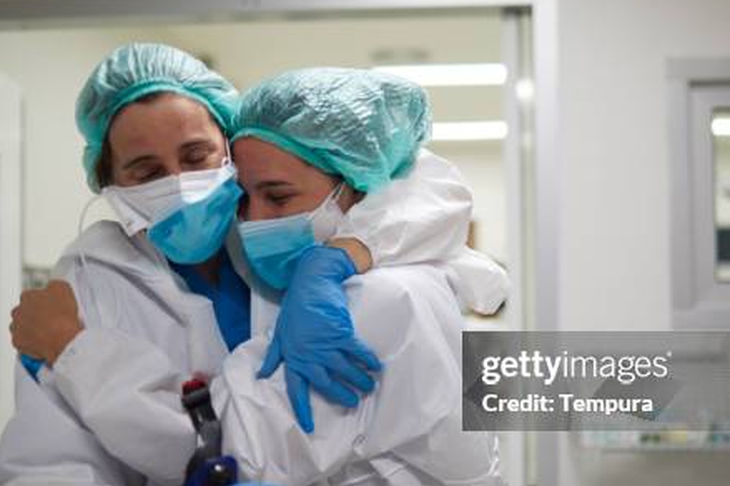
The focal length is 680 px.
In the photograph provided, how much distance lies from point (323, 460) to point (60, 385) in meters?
0.32

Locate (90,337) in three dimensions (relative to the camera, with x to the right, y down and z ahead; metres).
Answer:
(-0.33, 0.11, 0.80)

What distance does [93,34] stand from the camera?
1340 mm

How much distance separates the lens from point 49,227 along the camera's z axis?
4.50 ft

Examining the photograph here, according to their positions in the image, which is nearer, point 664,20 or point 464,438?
point 464,438

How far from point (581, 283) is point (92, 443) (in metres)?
0.85

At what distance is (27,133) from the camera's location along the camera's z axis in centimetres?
139

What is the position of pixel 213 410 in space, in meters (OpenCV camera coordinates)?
(-0.18, 0.20, 0.78)

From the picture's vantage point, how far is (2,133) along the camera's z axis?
1.38 meters

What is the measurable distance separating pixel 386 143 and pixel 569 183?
489mm

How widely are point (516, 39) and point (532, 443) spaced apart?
743 millimetres

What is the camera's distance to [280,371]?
78cm

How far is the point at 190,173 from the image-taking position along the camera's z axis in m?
0.86

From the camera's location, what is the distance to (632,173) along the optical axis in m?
1.22

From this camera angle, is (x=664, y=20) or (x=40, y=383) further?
(x=664, y=20)

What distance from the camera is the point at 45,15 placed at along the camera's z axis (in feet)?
4.20

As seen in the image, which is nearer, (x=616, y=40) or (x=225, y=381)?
(x=225, y=381)

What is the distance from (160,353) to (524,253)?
28.9 inches

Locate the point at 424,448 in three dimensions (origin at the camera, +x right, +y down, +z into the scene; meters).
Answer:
(0.07, 0.25, 0.80)

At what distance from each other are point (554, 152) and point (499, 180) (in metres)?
3.48

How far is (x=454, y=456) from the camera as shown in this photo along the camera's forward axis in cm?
81
